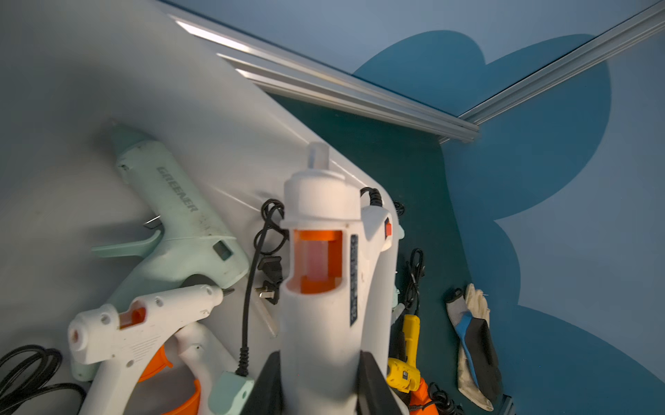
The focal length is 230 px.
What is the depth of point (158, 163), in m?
0.191
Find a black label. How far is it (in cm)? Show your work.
Position in the image: (354, 237)
Opposite edges: (353, 234), (353, 323)
Size in pixels = 323 − 234 = 89 px
Real size ≈ 2.5 cm
Depth = focal length × real size / size in pixels = 230 × 2.5 / 89 = 6.5 cm
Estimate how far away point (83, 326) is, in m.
0.136
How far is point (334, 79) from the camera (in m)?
0.323
